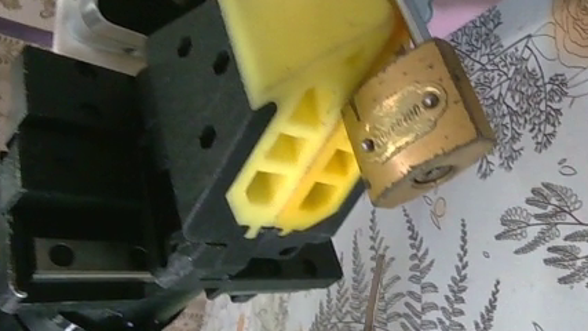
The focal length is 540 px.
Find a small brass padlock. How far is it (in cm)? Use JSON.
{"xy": [415, 119], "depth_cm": 11.4}
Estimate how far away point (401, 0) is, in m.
0.125
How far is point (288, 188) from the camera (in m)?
0.135
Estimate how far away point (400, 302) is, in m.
0.211
